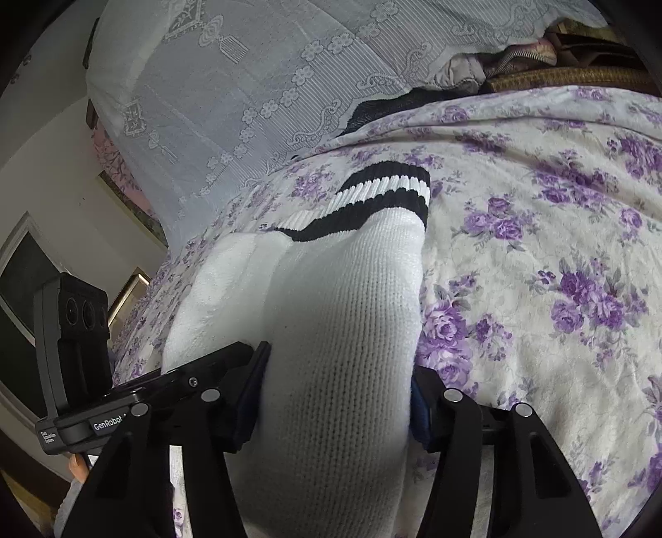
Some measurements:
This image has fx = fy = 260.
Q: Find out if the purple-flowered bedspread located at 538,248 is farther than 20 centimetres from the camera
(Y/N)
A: N
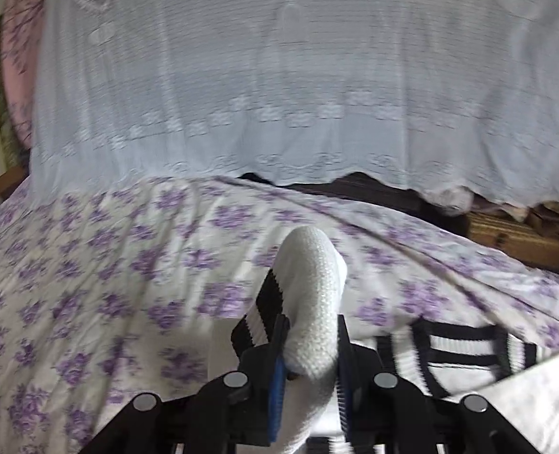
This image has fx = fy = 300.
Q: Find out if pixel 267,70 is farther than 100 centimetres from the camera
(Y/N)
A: N
